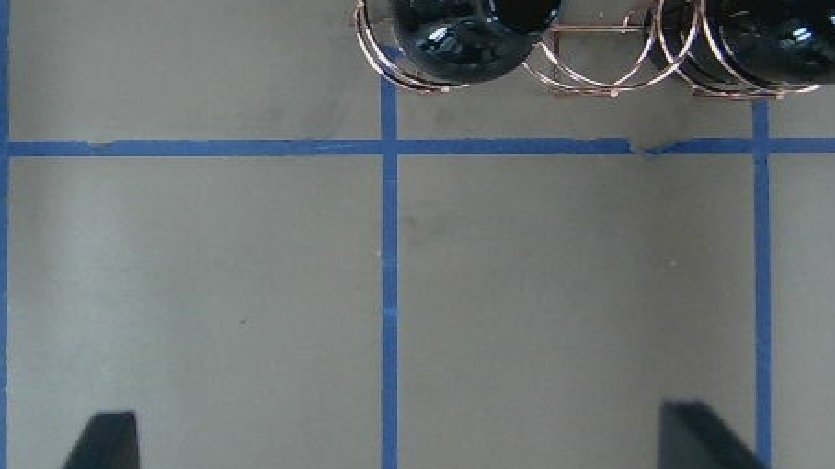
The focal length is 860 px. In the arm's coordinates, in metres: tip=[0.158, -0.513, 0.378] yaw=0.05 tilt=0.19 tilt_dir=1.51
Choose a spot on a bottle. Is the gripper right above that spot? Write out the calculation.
Bottle: pixel (813, 10)
Going straight down, the gripper lands at: (339, 249)
Offset right in the picture ≈ 0.207 m
Offset up in the picture ≈ 0.114 m
Picture right, in the arm's axes = (cos(yaw), sin(yaw)) = (cos(0.05), sin(0.05)) = (0.999, 0.050)
Picture up, in the arm's axes = (-sin(yaw), cos(yaw)) = (-0.050, 0.999)
Move = offset right × picture right + offset up × picture up = 0.207 × (0.999, 0.050) + 0.114 × (-0.050, 0.999) = (0.201, 0.124) m
Goal = tip + move = (0.158, -0.513) + (0.201, 0.124) = (0.359, -0.389) m
Length of the move = √(0.201² + 0.124²) = 0.236 m
Lined up (within 0.02 m)? 0.236 ≥ 0.02, so no
